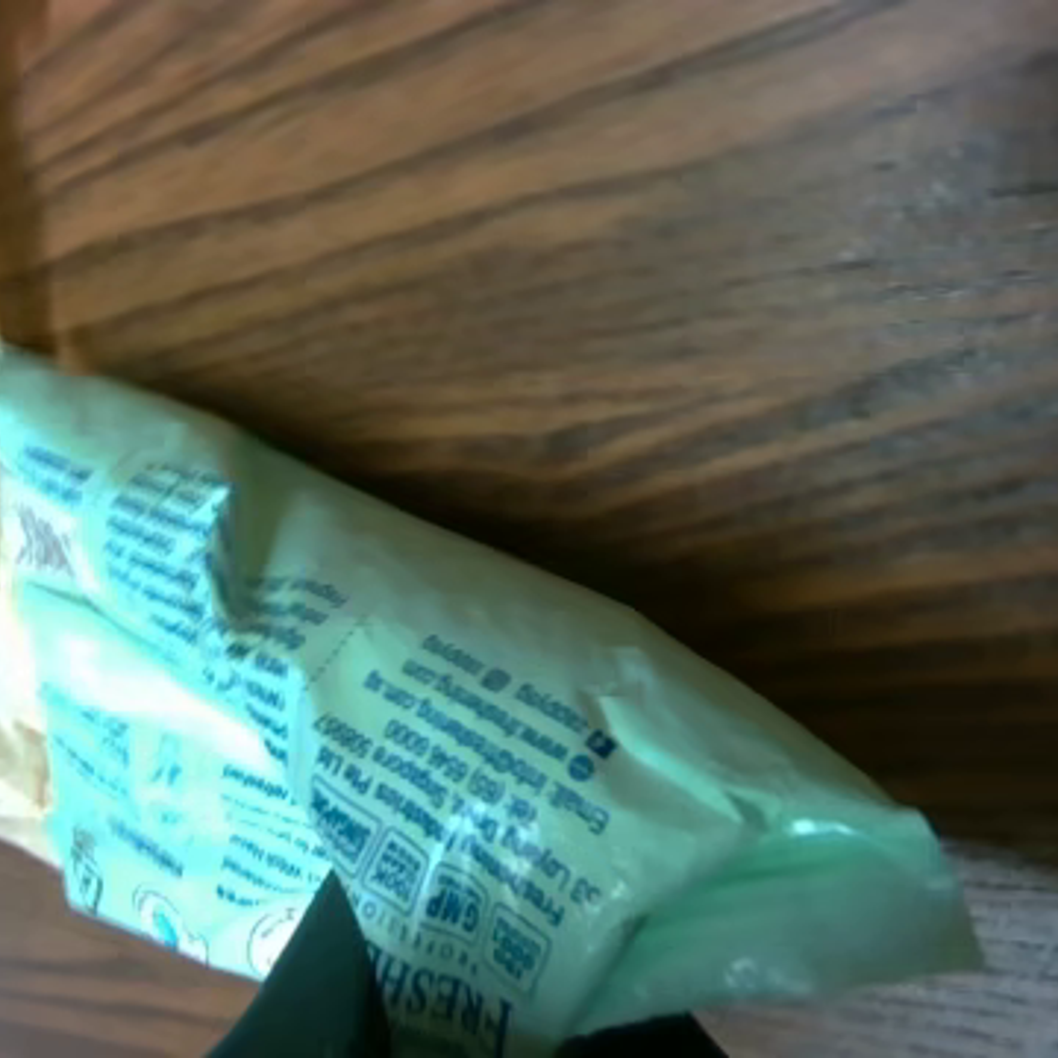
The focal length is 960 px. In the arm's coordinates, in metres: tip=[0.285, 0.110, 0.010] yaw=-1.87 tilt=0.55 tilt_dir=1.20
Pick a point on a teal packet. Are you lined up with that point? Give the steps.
Teal packet: pixel (354, 703)
Where the gripper would land: (579, 765)
Gap right in the image ≈ -0.005 m
Gap up in the image ≈ 0.024 m
Image right, in the arm's axes = (cos(yaw), sin(yaw)) = (cos(-1.87), sin(-1.87)) = (-0.295, -0.956)
Image up, in the arm's axes = (-sin(yaw), cos(yaw)) = (0.956, -0.295)
Move = gap right · image right + gap up · image up = -0.005 · (-0.295, -0.956) + 0.024 · (0.956, -0.295) = (0.024, -0.002) m
Target = tip + move = (0.285, 0.110) + (0.024, -0.002) = (0.309, 0.108) m
Distance to move = √(0.024² + (-0.002)²) = 0.024 m
Lined up (within 0.02 m)? 0.024 ≥ 0.02, so no
